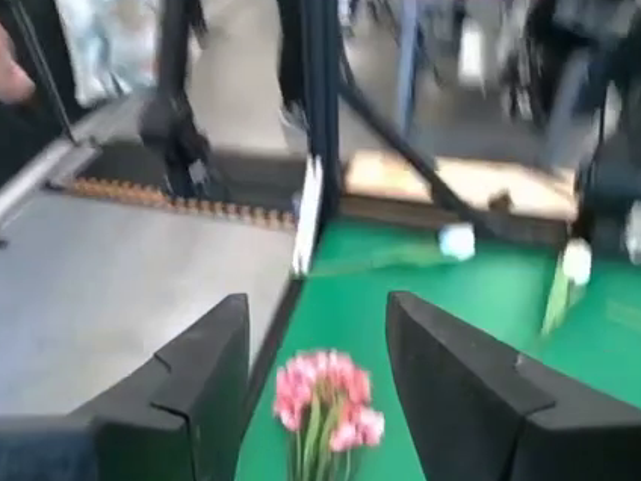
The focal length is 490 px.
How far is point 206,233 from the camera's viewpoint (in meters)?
2.035

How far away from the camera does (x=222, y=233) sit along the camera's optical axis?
2.035 meters

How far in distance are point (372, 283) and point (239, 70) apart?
2.870 meters

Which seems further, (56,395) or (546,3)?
(56,395)

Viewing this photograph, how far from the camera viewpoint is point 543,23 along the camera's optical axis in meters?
0.316

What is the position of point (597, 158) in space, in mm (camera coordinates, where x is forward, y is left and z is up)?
(601, -316, 95)

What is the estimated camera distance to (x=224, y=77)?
10.271ft

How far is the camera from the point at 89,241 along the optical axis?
6.594 ft

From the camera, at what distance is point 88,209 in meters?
2.181

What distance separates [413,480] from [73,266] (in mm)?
1782

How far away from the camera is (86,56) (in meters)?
2.585

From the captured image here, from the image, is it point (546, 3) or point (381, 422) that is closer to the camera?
point (546, 3)

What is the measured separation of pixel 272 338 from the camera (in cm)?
60.7

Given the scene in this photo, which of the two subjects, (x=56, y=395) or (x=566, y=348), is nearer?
(x=566, y=348)

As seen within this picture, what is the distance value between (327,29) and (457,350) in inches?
22.17

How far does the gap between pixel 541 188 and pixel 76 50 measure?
2.572 metres

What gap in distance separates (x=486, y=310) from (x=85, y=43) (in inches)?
106.12

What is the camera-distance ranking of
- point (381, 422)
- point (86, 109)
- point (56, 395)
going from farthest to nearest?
1. point (86, 109)
2. point (56, 395)
3. point (381, 422)

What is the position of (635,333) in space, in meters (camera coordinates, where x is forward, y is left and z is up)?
(0.615, -0.363, -0.108)

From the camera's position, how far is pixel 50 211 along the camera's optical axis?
7.143 feet

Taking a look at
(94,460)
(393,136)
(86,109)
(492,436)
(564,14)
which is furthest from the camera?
(86,109)

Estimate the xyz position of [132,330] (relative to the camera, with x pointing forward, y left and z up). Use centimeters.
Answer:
(164.8, 65.5, -31.3)
